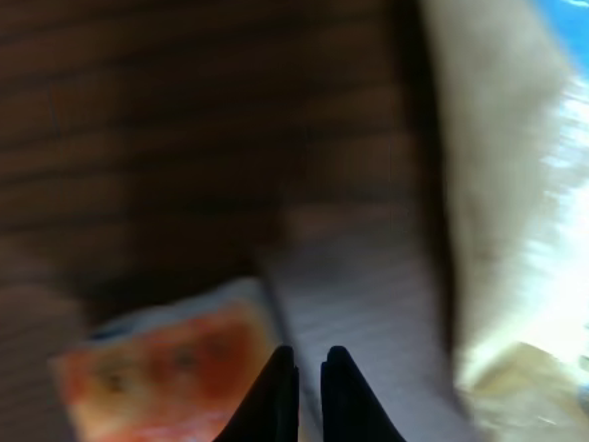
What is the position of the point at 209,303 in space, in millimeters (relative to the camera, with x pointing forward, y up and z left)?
(128, -24, 25)

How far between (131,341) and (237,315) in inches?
1.01

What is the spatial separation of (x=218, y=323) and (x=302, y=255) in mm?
34

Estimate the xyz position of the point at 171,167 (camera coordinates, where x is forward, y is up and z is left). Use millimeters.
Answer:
(123, 15, 34)

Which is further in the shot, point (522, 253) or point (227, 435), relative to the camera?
point (522, 253)

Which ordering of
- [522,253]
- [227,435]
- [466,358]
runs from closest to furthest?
[227,435], [522,253], [466,358]

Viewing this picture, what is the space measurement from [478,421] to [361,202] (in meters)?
0.068

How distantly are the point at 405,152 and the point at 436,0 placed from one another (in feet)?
0.147

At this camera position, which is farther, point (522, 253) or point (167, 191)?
point (167, 191)

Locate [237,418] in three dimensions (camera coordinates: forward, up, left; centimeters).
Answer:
(6.7, -3.0, 0.9)

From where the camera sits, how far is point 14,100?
0.118 meters

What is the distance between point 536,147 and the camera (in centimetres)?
8.6

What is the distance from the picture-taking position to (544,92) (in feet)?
0.267

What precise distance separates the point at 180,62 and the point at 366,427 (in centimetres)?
10.2

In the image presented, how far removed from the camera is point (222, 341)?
105 millimetres

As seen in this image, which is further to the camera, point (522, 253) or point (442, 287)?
point (442, 287)

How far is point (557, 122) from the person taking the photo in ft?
0.269

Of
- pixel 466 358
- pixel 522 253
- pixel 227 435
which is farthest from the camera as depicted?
pixel 466 358

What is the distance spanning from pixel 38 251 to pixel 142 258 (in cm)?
2.9

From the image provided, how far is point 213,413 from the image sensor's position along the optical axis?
0.102 metres

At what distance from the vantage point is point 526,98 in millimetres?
83

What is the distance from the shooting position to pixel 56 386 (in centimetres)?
12.9

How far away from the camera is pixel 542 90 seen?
0.081 m
